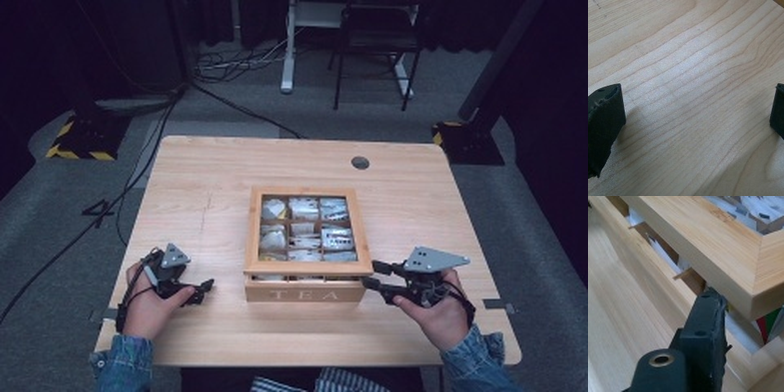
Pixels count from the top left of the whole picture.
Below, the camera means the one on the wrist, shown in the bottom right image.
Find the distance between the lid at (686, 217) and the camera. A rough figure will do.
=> Roughly 12 cm.
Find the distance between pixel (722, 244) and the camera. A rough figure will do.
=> Roughly 10 cm.
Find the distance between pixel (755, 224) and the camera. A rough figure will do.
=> Roughly 19 cm.
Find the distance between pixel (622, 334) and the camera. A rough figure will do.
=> Roughly 25 cm.
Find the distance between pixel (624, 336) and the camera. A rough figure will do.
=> Roughly 25 cm.
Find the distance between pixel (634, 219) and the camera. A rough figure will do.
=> Roughly 25 cm.
